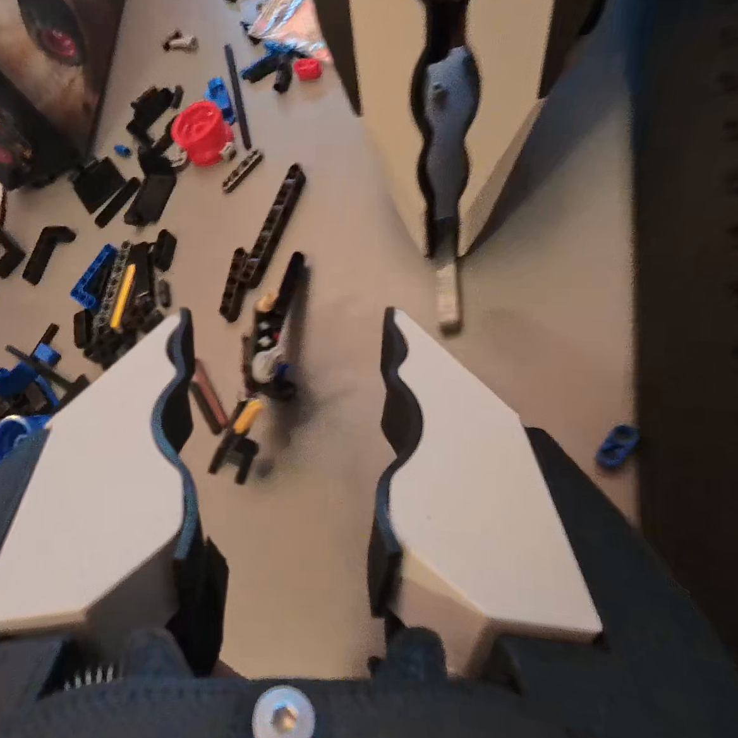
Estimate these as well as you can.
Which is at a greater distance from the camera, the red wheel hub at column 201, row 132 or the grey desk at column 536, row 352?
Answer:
the red wheel hub
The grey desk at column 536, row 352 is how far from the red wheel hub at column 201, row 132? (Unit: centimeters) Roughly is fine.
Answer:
22 cm
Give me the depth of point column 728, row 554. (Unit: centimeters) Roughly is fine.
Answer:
16 cm
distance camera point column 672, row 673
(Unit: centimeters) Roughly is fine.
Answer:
6 cm
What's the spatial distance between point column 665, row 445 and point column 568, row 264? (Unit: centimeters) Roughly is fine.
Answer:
8 cm
